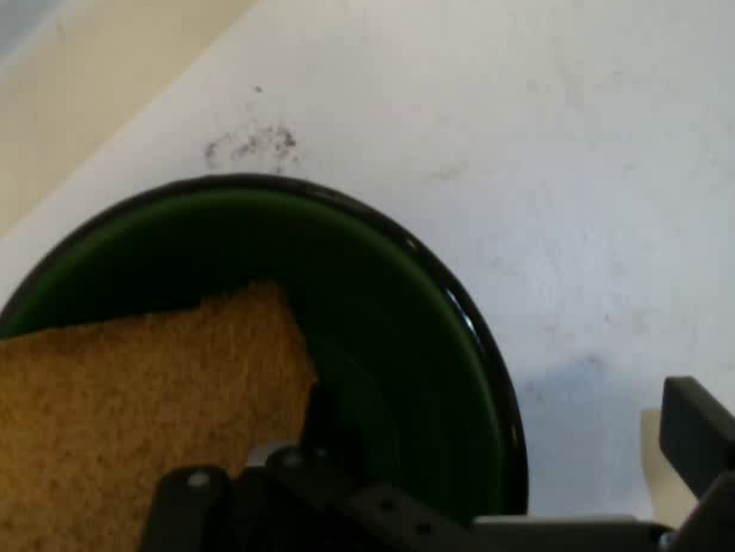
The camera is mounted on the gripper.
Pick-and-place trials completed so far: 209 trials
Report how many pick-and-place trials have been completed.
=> 209 trials
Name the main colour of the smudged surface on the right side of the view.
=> White
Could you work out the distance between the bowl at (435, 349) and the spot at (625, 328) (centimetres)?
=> ~6.1 centimeters
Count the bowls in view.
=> One
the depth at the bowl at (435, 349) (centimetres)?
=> Somewhere near 20.2 centimeters.
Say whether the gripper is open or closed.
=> Open
